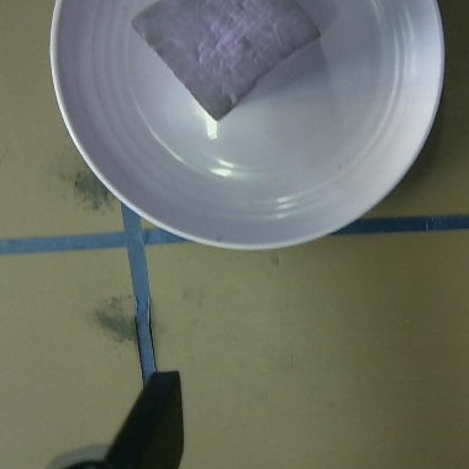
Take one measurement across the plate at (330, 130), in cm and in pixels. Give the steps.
Real span ≈ 19.7 cm
Edges: (52, 64), (442, 64)
Span in pixels = 442 − 52 = 390 px
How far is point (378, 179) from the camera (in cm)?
31.2
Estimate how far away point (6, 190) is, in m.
0.326
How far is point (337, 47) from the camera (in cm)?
31.0
